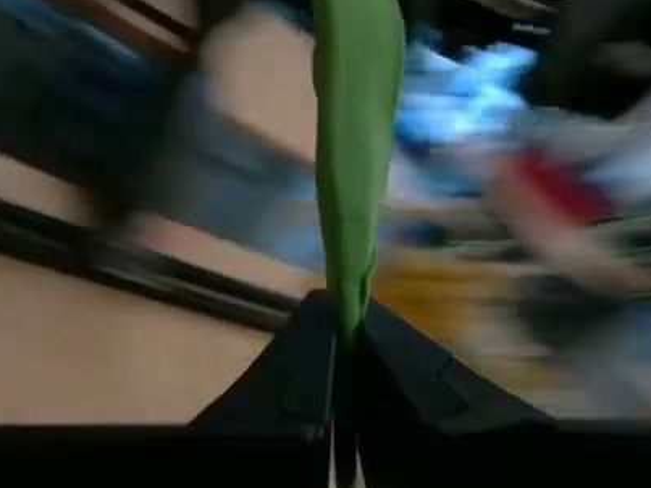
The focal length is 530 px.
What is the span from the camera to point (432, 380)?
0.069 meters

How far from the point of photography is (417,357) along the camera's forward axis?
76mm

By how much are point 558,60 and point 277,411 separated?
0.228m

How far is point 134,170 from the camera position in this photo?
0.620 meters

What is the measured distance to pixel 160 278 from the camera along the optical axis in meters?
0.696

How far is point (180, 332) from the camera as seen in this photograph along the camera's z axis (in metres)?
0.675

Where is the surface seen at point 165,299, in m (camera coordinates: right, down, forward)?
(-0.214, 0.074, 0.692)

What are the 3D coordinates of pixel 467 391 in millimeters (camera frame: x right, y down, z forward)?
(17, 18, 66)

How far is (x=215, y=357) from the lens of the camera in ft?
2.247

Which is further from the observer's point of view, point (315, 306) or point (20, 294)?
point (20, 294)

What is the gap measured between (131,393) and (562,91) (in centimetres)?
50.3

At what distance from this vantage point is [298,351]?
77mm

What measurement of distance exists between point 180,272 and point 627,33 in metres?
0.620

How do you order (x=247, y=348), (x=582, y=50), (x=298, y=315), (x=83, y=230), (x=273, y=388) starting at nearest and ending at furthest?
1. (x=273, y=388)
2. (x=298, y=315)
3. (x=582, y=50)
4. (x=83, y=230)
5. (x=247, y=348)

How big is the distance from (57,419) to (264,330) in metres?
0.349

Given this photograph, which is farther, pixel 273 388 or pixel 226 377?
pixel 226 377

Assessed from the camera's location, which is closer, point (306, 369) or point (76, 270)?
point (306, 369)

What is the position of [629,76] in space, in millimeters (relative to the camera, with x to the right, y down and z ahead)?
(134, -74, 235)

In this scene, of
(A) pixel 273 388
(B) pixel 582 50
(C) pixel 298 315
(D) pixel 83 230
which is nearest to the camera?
(A) pixel 273 388

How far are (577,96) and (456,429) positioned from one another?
22.4cm

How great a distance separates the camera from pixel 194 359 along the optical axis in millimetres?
657

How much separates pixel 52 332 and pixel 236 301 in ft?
0.925

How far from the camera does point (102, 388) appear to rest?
21.13 inches
